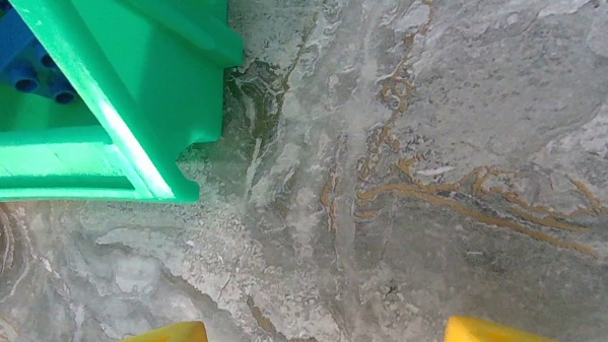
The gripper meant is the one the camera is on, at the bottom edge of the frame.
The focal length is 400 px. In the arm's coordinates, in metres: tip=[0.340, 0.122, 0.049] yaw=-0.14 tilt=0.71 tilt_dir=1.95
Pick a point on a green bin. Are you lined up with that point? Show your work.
Green bin: pixel (109, 77)
Going straight down, the gripper lands at: (367, 317)
Error right in the image ≈ -0.041 m
Error up in the image ≈ 0.061 m
Image right, in the arm's axes = (cos(yaw), sin(yaw)) = (cos(-0.14), sin(-0.14)) = (0.990, -0.140)
Image up, in the arm's axes = (-sin(yaw), cos(yaw)) = (0.140, 0.990)
Move = error right × image right + error up × image up = -0.041 × (0.990, -0.140) + 0.061 × (0.140, 0.990) = (-0.032, 0.066) m
Goal = tip + move = (0.340, 0.122) + (-0.032, 0.066) = (0.308, 0.188) m
Distance to move = √((-0.032)² + 0.066²) = 0.073 m
Lined up (within 0.02 m)? 0.073 ≥ 0.02, so no
